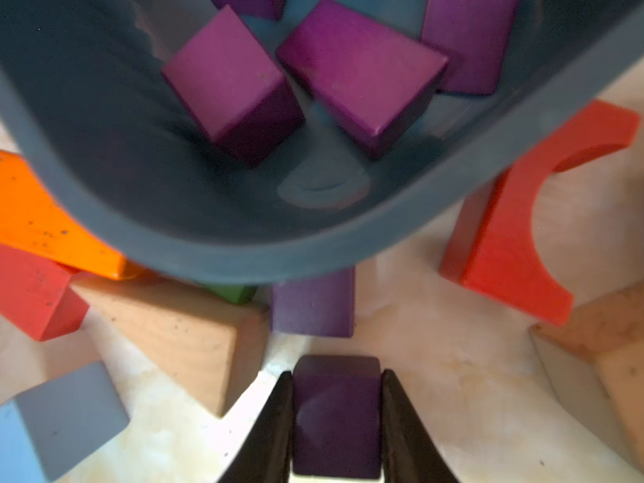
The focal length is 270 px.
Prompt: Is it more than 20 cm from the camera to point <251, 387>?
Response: nope

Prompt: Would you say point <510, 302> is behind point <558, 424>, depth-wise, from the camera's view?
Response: nope

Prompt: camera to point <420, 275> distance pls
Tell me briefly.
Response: The photo places point <420, 275> at a depth of 10.1 cm.

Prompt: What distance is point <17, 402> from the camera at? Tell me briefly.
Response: The photo places point <17, 402> at a depth of 9.2 cm.

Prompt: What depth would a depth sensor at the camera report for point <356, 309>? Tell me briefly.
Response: Point <356, 309> is at a depth of 10.5 cm.

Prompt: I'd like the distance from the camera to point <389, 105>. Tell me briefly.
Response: From the lens, point <389, 105> is about 8.3 cm away.

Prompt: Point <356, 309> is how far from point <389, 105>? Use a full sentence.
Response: Point <356, 309> lies at a distance from point <389, 105> of about 6.8 cm.

